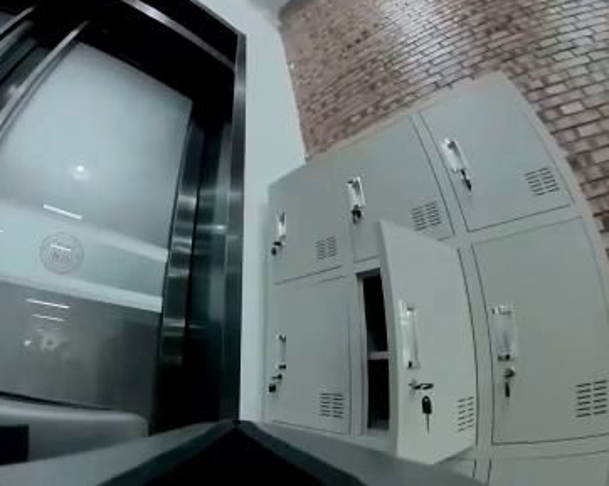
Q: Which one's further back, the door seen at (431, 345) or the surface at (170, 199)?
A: The surface at (170, 199).
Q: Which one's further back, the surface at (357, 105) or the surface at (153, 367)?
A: The surface at (357, 105).
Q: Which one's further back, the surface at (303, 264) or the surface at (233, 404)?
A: The surface at (303, 264).
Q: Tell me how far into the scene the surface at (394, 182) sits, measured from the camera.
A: 728 mm.
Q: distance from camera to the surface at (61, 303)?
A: 480 mm.
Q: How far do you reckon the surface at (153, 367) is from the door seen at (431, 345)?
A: 751 mm.
